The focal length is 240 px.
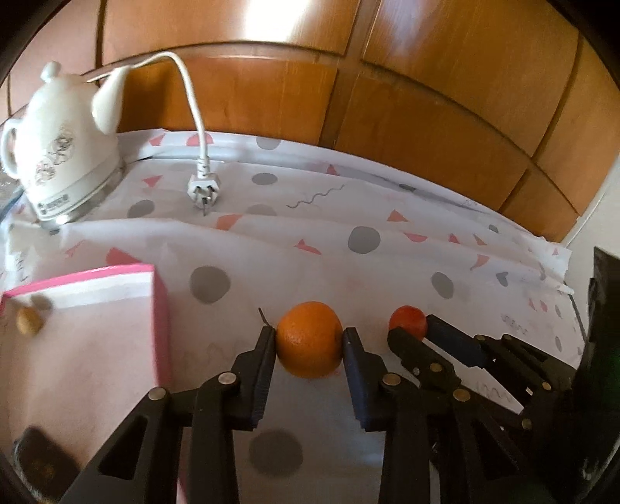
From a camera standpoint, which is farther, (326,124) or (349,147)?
(349,147)

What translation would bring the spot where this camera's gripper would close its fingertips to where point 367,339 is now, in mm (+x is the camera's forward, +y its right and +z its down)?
(33, 43, 16)

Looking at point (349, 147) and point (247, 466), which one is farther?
point (349, 147)

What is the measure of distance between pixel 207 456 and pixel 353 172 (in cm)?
32.8

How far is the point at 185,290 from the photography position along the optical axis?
150 mm

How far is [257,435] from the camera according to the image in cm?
10.6

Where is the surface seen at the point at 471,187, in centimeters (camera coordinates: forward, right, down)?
(33.2, 29.1, -14.5)

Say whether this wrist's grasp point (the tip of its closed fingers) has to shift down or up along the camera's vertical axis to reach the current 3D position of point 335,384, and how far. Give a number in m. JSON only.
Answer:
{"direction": "down", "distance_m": 0.037}

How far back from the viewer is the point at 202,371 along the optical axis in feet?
0.400

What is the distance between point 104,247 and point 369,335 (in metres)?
0.234

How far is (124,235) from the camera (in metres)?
0.158

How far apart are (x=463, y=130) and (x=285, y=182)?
28.4 cm

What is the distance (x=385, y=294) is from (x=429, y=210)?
178 millimetres

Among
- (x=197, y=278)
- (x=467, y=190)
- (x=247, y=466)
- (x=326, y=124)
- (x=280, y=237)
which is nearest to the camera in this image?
(x=247, y=466)

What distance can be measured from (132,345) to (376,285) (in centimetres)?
19.1

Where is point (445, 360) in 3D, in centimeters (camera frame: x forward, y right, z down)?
(10.6, 7.4, 4.9)

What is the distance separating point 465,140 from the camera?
0.269 m

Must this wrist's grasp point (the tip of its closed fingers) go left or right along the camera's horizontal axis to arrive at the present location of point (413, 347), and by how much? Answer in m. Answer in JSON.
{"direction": "right", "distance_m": 0.062}

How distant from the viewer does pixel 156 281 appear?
0.403 ft

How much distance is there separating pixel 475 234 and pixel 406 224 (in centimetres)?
14.8

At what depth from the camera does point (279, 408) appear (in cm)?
11.9

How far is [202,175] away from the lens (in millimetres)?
196

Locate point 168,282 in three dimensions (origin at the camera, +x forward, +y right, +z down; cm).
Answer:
(15.0, -10.0, 1.0)

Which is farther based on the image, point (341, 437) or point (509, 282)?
point (509, 282)

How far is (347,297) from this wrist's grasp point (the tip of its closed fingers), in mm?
61

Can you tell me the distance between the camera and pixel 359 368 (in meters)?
0.083

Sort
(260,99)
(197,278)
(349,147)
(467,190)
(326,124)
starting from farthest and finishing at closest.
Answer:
1. (467,190)
2. (349,147)
3. (326,124)
4. (260,99)
5. (197,278)
